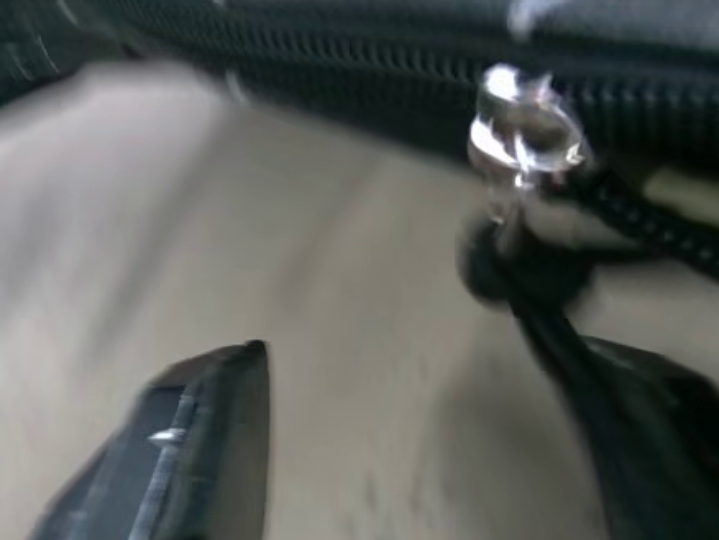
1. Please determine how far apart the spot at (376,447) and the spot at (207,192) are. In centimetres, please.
Somewhere around 8.8 centimeters.
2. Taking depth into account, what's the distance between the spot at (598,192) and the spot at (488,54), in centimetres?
The distance is about 2.0 centimeters.
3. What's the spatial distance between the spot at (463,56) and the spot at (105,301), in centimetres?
Roughly 13.5 centimeters.
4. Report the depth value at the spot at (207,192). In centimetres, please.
About 17.6 centimeters from the camera.
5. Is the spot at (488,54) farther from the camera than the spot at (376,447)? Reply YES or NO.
NO
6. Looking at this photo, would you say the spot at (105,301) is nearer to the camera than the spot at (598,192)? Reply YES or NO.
NO
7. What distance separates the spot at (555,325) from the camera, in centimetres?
Approximately 8.3 centimeters.
